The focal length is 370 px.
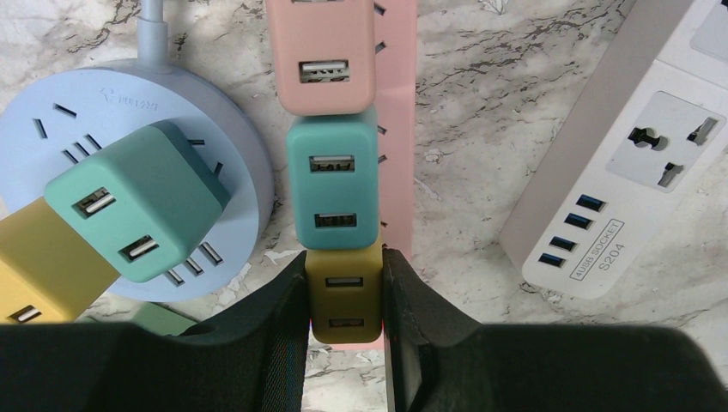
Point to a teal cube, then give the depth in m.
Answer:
(138, 210), 0.108 m

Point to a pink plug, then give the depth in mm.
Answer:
(319, 60), 91 mm

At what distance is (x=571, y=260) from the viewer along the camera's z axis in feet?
0.562

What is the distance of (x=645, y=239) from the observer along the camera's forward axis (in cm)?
16.6

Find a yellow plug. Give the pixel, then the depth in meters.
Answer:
(347, 296), 0.126 meters

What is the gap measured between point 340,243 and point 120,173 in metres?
0.066

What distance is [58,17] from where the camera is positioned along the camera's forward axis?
0.151 metres

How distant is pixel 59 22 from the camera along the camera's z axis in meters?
0.152

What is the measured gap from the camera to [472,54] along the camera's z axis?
15.9cm

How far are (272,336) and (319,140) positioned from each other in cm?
5.2

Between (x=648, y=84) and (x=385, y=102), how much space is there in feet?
0.319

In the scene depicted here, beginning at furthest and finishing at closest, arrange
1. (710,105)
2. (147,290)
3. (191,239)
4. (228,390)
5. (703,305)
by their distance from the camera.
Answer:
(703,305) → (147,290) → (710,105) → (191,239) → (228,390)

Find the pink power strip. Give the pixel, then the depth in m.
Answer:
[397, 129], 0.145 m

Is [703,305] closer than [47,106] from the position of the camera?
No

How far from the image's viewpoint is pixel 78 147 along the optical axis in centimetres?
14.6

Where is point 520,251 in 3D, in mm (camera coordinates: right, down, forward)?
(73, 20, 178)

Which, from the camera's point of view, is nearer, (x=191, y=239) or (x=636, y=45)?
(x=191, y=239)

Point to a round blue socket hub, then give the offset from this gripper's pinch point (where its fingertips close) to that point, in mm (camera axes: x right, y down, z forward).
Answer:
(52,129), offset (-115, -50, -7)

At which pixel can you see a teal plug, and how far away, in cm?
(333, 189), 10.7 cm

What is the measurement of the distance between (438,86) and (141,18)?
0.120m

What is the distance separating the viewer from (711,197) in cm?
19.1

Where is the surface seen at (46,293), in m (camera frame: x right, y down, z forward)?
(-0.108, 0.028, 0.124)

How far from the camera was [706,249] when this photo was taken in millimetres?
206
